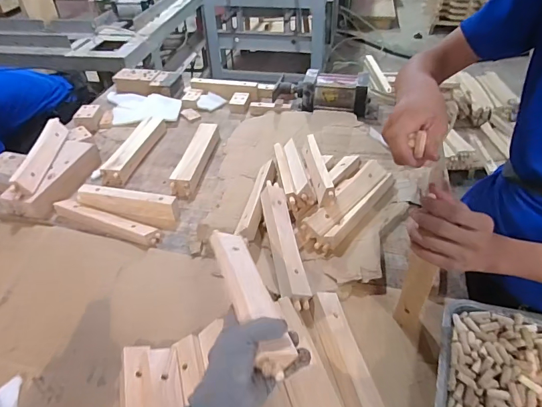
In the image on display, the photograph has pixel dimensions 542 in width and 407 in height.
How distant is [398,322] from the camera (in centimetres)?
63.2

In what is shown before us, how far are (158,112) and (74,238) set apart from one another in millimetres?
468

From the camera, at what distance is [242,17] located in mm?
2656

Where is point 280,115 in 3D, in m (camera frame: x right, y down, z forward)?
(0.028, -0.254, 1.120)

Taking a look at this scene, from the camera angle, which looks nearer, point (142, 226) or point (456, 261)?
point (456, 261)

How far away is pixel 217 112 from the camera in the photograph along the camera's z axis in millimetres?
1172

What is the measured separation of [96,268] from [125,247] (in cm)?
6.4

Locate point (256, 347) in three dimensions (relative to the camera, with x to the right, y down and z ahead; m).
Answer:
(-0.014, 0.143, 0.385)

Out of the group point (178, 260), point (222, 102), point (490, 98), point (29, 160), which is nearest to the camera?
point (178, 260)

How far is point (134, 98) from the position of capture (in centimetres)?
114.5

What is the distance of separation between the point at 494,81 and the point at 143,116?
230.3 cm

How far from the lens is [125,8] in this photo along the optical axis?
2145 millimetres

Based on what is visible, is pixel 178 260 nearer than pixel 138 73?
Yes

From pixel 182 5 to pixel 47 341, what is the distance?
234.0cm

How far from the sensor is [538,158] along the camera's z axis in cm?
60.5

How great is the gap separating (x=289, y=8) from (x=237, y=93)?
5.354ft

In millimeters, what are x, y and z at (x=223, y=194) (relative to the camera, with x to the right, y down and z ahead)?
(-108, -21, 887)

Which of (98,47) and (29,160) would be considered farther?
(98,47)

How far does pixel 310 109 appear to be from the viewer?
112.3cm

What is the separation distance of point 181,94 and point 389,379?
1007mm

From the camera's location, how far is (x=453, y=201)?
43.6 cm

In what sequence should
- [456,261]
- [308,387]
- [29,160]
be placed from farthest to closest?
1. [29,160]
2. [308,387]
3. [456,261]

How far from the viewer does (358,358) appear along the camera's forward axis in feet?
1.836
